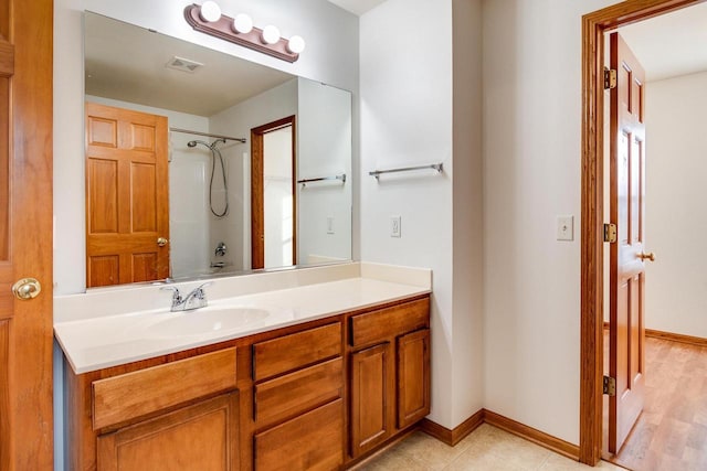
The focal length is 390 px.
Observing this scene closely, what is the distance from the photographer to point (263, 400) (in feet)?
4.46

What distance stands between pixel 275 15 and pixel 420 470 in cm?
231

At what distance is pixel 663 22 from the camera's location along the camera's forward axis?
8.07 feet

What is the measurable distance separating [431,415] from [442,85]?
172cm

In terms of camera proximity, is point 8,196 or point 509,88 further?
point 509,88

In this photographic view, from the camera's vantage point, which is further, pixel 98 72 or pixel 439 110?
pixel 439 110

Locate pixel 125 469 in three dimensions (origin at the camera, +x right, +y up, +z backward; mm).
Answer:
(-625, -642, -1078)

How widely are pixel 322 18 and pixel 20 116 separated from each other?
61.4 inches

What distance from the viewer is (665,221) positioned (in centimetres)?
357

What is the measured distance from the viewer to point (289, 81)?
209 centimetres

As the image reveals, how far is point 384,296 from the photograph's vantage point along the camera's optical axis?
1.88 metres

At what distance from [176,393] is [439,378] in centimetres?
135

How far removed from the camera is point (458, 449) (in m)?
1.96

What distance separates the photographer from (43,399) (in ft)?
4.15

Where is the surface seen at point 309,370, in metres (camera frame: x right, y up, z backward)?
(-0.17, -0.52, -1.50)

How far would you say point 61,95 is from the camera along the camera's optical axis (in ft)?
4.59

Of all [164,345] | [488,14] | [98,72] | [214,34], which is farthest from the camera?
[488,14]

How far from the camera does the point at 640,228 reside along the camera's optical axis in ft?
7.41

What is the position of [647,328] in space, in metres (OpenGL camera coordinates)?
(2.79, -0.88, -3.73)

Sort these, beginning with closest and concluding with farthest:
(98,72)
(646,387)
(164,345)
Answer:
(164,345) → (98,72) → (646,387)

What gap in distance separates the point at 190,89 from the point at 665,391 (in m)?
3.35

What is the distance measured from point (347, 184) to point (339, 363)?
1.16m
